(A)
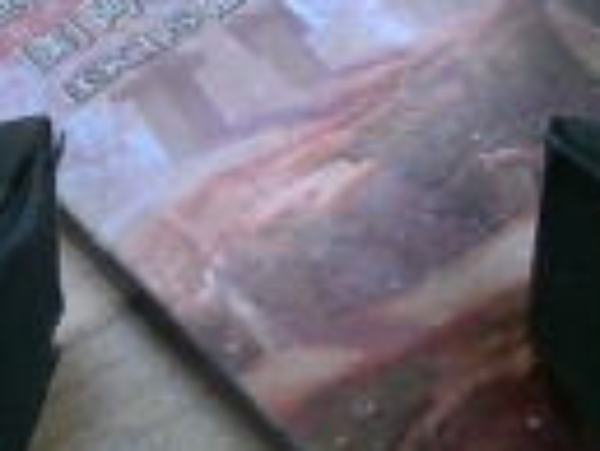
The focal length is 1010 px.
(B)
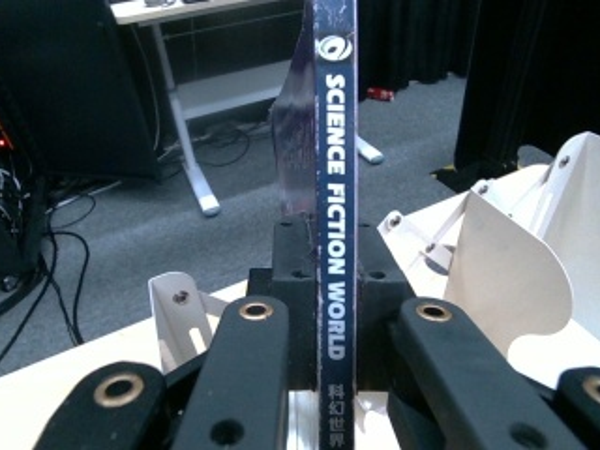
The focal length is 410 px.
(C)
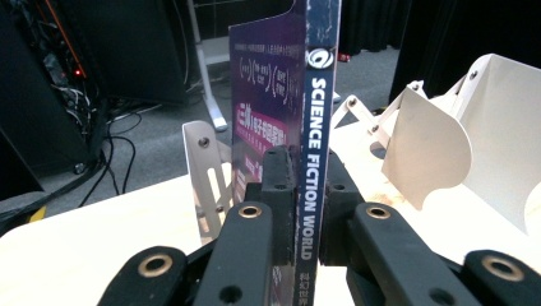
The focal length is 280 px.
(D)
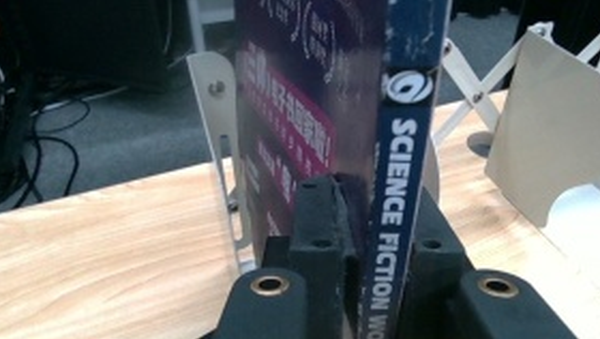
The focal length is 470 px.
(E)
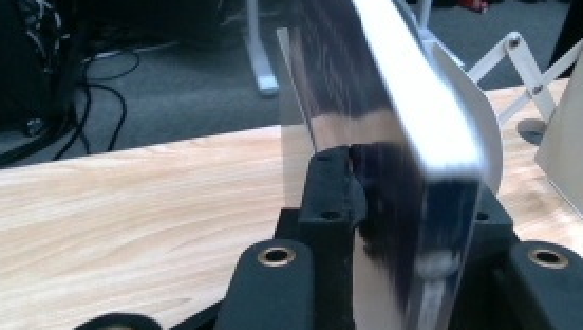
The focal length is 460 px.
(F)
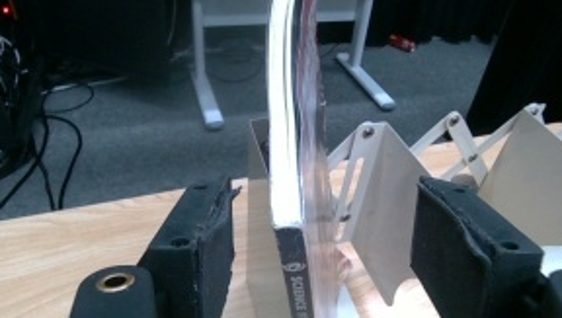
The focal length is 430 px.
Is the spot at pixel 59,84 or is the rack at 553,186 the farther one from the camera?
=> spot at pixel 59,84
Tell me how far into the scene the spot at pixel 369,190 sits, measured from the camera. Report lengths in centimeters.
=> 34.4
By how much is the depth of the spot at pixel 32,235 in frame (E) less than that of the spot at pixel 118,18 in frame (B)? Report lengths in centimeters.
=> 81.3
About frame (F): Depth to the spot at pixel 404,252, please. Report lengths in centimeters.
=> 30.8
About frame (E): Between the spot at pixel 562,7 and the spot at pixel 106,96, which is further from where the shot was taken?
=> spot at pixel 562,7
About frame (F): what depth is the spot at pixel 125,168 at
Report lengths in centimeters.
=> 142.9
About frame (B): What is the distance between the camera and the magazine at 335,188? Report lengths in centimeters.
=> 7.2
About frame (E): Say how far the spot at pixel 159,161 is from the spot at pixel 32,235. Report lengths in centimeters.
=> 11.5
